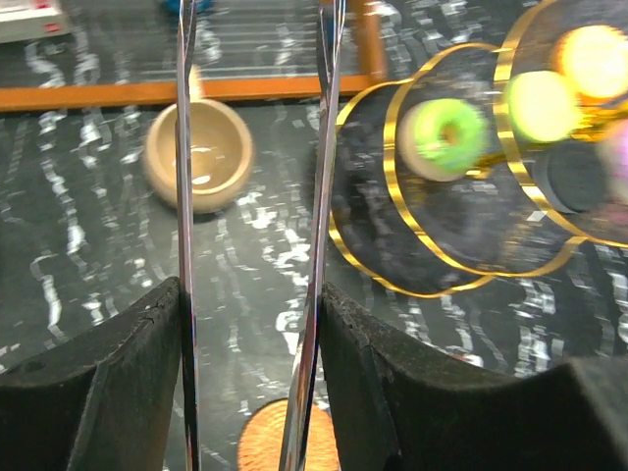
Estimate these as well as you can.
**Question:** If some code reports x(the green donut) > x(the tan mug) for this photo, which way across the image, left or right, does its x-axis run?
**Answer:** right

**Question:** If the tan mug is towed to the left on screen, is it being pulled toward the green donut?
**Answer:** no

